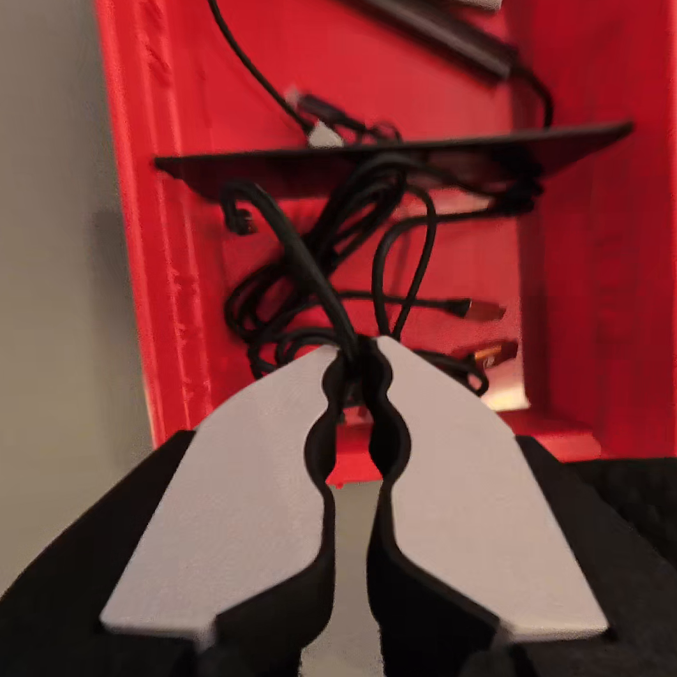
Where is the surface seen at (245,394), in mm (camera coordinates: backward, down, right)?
(-105, 12, -18)

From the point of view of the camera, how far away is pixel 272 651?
67mm

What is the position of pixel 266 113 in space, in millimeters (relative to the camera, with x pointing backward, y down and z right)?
(-299, -122, -38)

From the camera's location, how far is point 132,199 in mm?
202

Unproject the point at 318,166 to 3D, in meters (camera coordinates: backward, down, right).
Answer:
(-0.234, -0.074, -0.008)

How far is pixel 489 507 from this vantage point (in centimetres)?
7.7

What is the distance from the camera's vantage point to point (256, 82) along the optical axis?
298 mm

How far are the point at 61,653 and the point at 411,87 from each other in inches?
12.02

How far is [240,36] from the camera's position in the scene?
0.298 meters

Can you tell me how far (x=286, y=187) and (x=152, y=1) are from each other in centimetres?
9.0

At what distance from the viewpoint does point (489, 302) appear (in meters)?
0.294

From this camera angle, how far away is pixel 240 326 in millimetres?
289

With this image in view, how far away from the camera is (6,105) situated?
30.4cm

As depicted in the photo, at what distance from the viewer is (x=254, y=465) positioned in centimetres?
8.7
